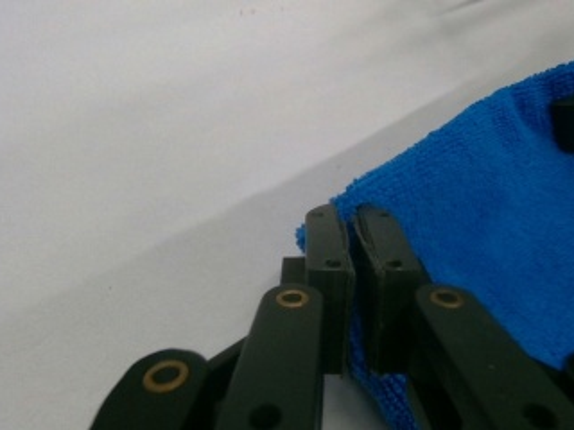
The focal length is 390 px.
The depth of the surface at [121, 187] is thirteen centimetres.
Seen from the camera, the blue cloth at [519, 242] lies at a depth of fourteen centimetres.
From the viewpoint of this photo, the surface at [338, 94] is seventeen centimetres away.
